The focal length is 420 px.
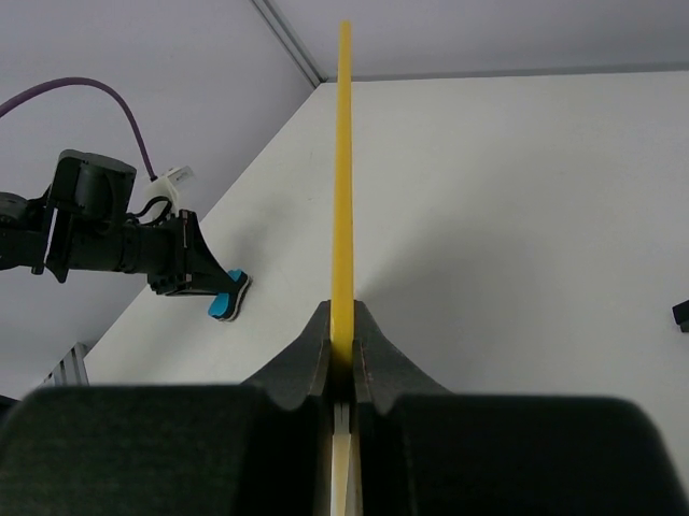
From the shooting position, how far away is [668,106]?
1.249 ft

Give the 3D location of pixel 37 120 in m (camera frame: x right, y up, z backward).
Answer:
(-0.487, 0.226, -0.656)

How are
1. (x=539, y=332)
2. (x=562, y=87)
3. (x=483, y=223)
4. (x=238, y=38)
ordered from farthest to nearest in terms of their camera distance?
(x=238, y=38) → (x=562, y=87) → (x=483, y=223) → (x=539, y=332)

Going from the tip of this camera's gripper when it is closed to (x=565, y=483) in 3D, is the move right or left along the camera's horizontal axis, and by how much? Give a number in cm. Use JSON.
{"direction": "right", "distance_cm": 1.7}

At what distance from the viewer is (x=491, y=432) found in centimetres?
3.2

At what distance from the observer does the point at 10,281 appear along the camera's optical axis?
2.311 feet

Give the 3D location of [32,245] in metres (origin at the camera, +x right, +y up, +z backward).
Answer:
(-0.295, 0.017, -0.392)

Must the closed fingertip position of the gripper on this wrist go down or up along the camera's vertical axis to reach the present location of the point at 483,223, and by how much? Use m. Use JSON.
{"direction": "up", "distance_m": 0.059}

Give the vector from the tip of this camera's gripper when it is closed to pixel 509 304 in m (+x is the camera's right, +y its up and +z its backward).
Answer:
(0.141, -0.017, -0.208)

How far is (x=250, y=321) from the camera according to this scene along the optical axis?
21.33 inches

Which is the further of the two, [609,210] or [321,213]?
[321,213]

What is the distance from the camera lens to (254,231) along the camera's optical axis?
0.67m

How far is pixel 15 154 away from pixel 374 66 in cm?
60.3

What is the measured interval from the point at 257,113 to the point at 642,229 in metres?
0.73

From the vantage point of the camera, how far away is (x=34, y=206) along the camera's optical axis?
40.1cm

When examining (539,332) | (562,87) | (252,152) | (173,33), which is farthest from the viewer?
(252,152)

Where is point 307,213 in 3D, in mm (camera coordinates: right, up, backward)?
(-56, 73, -610)

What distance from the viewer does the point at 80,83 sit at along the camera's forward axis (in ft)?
2.19

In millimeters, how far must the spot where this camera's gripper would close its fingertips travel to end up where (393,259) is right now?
319

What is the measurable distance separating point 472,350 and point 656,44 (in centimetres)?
36.3

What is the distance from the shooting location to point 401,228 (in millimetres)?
485

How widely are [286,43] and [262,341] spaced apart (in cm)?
62.0

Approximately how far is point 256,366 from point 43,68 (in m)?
0.57

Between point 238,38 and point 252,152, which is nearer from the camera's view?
point 238,38

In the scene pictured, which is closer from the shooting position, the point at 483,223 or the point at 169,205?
the point at 483,223

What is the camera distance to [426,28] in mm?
590

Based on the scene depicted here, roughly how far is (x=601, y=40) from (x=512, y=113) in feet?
0.36
